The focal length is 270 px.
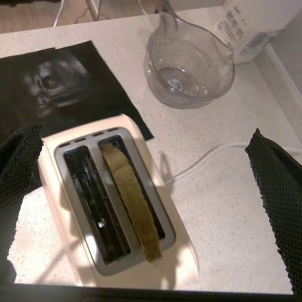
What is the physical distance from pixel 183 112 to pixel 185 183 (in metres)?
0.16

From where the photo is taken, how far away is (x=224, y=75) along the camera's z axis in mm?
531

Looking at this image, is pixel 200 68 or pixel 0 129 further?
pixel 200 68

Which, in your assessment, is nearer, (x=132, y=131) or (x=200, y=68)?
(x=132, y=131)

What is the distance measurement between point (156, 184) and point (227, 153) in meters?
0.30

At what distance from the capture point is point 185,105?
1.827 ft

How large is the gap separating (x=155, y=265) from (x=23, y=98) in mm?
343

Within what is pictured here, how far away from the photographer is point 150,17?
24.09 inches

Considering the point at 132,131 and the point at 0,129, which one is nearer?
the point at 132,131

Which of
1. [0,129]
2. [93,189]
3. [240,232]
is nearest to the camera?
[93,189]

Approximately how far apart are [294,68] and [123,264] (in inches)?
22.83

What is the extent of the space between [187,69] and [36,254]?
451 mm

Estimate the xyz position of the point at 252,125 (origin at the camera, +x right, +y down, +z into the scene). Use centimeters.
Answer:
(21.7, -5.5, 61.6)

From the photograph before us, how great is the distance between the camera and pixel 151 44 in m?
0.49

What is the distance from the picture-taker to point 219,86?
20.86 inches

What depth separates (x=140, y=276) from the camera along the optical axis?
269 millimetres

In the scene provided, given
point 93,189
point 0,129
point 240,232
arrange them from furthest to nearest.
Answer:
point 240,232 → point 0,129 → point 93,189

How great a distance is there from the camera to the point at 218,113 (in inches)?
23.84

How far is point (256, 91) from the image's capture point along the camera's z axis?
65.6cm

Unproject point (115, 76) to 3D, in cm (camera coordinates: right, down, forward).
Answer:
(-7.6, -15.2, 54.0)

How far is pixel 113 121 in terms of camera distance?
288 millimetres

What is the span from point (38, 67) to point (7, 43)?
8.0 cm

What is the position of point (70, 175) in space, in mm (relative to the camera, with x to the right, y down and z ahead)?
(-81, 24, 258)
